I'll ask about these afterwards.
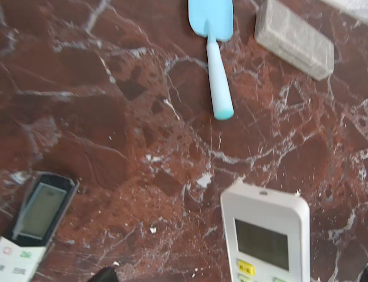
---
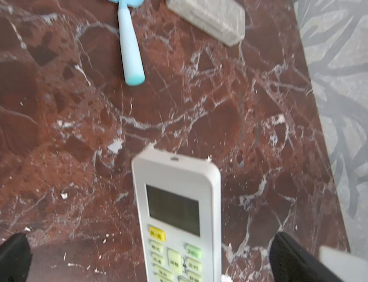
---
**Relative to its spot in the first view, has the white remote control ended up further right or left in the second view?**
Left.

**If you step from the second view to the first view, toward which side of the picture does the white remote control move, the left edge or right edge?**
Right edge.

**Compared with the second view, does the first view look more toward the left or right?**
Left.

